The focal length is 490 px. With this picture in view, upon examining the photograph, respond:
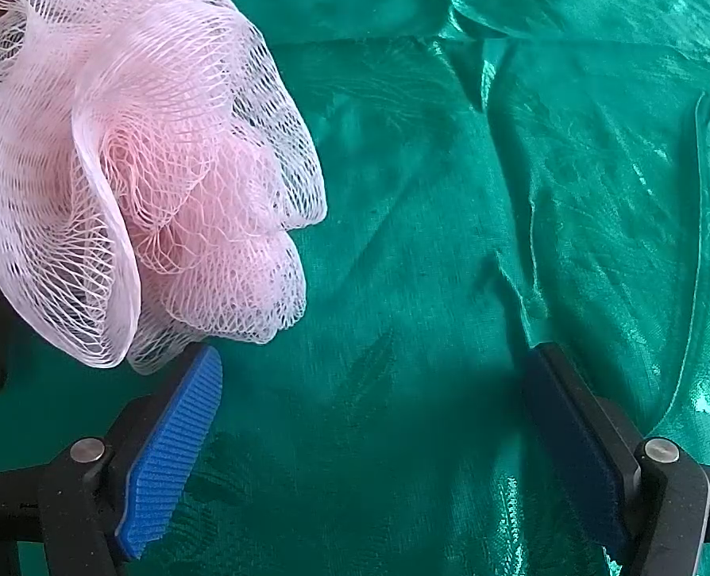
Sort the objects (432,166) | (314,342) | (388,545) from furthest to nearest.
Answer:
(432,166)
(314,342)
(388,545)

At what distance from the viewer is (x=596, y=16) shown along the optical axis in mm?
221

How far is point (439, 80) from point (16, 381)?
0.640 ft

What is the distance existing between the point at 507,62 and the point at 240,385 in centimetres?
17.5

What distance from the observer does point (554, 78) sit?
189mm

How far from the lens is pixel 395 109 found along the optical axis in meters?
0.18

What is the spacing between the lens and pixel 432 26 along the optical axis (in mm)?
213

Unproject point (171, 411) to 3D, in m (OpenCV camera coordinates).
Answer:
(-0.035, 0.025, 0.089)

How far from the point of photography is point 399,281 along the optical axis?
141 millimetres

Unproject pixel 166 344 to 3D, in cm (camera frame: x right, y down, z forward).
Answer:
(-4.9, 1.6, 12.1)

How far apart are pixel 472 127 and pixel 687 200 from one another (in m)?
0.09

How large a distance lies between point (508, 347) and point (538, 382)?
0.02 m

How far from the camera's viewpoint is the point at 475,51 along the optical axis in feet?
0.66

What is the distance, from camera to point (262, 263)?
3.97 inches

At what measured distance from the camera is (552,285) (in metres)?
0.14

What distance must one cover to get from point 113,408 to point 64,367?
0.02 meters

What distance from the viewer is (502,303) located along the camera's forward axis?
13.6cm

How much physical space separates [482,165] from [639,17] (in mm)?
180

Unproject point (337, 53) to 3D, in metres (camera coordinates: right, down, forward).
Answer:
(-0.008, -0.104, 0.202)

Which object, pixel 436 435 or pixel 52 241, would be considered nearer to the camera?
pixel 52 241

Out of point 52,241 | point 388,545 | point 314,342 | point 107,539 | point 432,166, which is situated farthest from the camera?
point 432,166

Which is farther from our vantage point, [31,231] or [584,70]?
[584,70]

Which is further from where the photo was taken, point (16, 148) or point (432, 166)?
point (432, 166)
